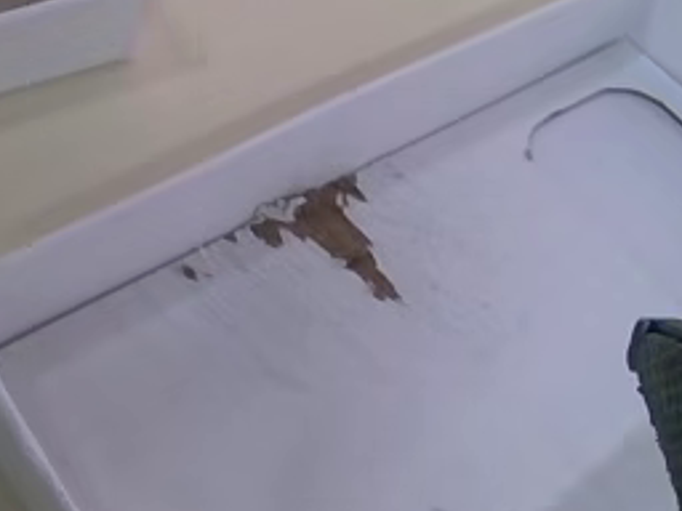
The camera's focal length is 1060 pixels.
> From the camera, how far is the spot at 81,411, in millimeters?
About 186 mm.
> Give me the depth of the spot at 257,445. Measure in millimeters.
Somewhere near 191 mm.
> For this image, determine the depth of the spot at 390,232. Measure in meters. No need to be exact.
The depth is 0.23 m.
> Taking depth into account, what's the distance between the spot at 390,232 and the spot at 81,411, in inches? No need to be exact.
Looks like 3 in.
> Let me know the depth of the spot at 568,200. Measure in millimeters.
Close to 251 mm.
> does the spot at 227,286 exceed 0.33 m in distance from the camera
no
